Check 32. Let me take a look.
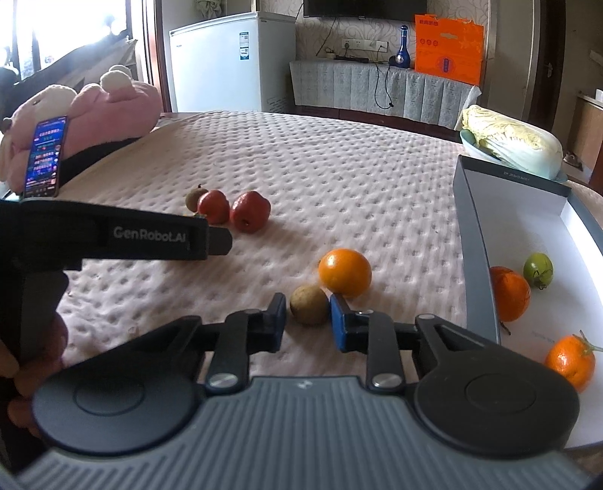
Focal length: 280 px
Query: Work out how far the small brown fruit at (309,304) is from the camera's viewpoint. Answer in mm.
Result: 148
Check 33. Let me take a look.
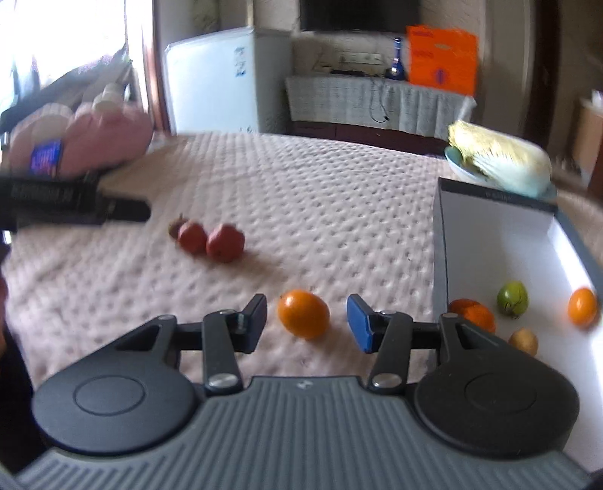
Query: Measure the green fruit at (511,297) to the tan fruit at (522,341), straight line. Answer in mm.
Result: 41
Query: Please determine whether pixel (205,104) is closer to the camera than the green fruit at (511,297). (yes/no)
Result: No.
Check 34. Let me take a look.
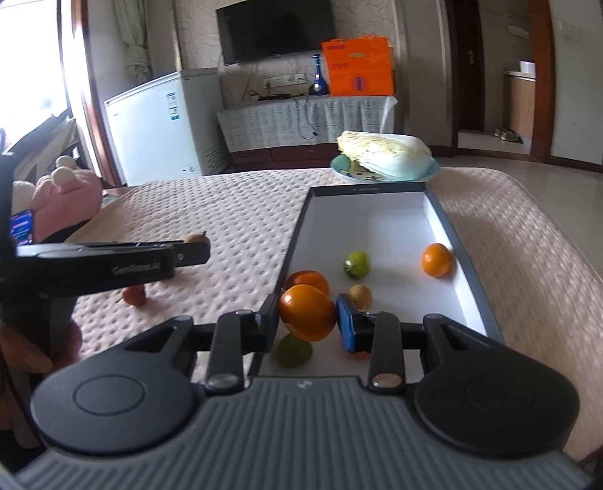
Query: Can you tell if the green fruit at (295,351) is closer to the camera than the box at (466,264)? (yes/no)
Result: Yes.
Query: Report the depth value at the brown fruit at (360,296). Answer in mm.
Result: 238
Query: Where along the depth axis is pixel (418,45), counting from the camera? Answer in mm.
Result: 1596
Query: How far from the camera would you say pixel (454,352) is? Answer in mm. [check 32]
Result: 62
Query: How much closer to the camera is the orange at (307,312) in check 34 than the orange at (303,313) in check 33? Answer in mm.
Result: 48
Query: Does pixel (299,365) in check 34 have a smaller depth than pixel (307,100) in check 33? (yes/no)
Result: Yes.
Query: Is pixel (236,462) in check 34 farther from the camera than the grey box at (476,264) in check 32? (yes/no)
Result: No.
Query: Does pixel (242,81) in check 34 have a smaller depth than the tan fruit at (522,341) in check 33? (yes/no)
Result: No.
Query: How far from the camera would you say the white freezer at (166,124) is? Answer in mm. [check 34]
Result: 1700
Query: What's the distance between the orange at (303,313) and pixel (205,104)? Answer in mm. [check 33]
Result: 2044
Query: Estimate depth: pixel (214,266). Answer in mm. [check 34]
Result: 346
